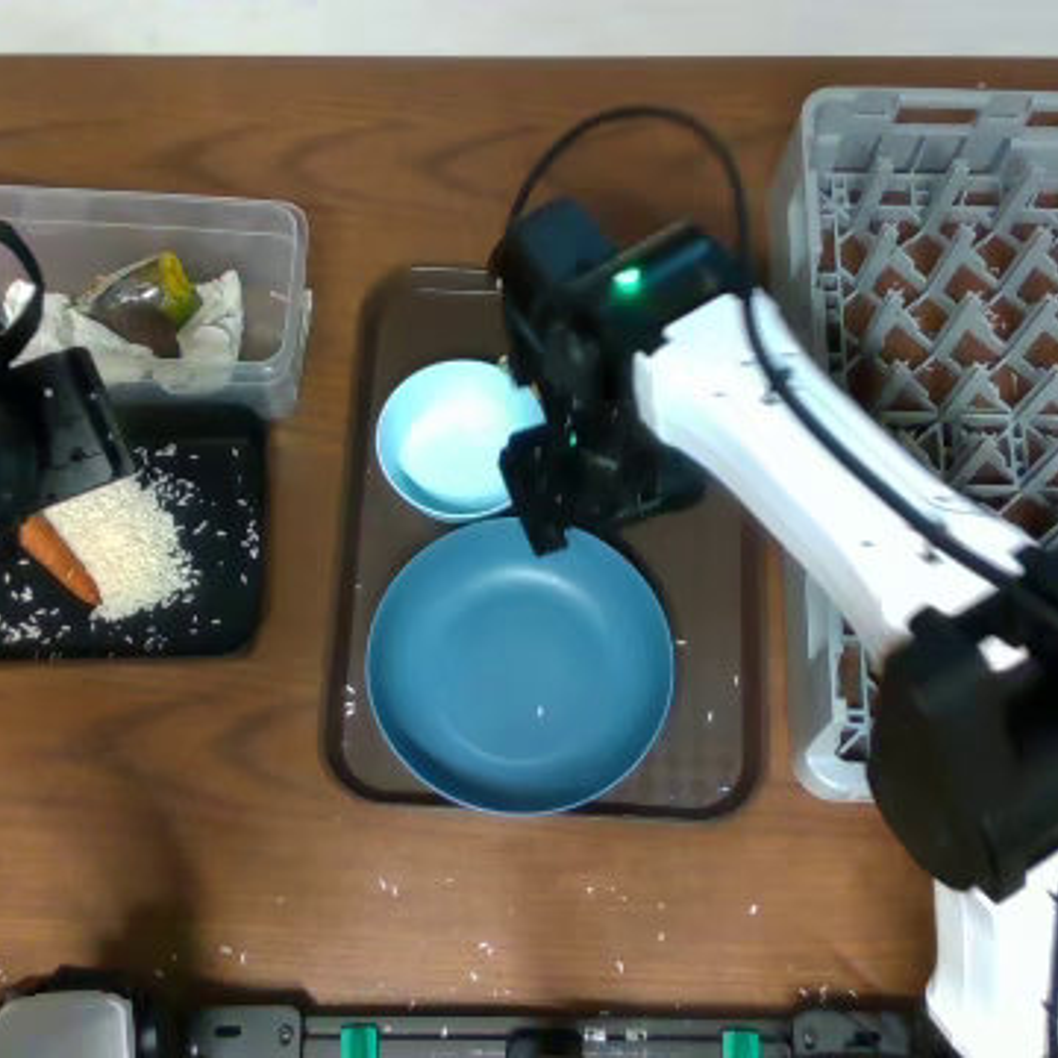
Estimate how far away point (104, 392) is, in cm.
64.8
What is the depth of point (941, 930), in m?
0.629
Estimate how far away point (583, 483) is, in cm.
74.4
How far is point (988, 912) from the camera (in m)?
0.543
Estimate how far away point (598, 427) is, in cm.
68.9
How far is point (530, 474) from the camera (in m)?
0.754
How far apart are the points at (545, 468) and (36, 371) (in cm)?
28.1
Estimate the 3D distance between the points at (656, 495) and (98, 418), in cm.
30.6
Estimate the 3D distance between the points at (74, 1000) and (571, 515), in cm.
36.2
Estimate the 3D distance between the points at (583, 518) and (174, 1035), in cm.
36.2
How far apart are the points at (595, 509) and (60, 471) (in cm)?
28.9
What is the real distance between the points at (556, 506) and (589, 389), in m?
0.145
